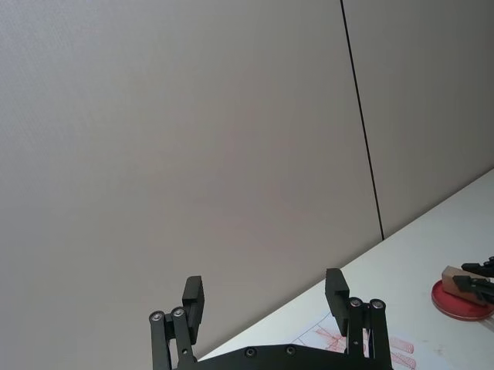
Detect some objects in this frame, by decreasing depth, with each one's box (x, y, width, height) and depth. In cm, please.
- red plate: [431, 281, 63, 40]; 34.9 cm
- white paper: [291, 313, 161, 57]; 32.0 cm

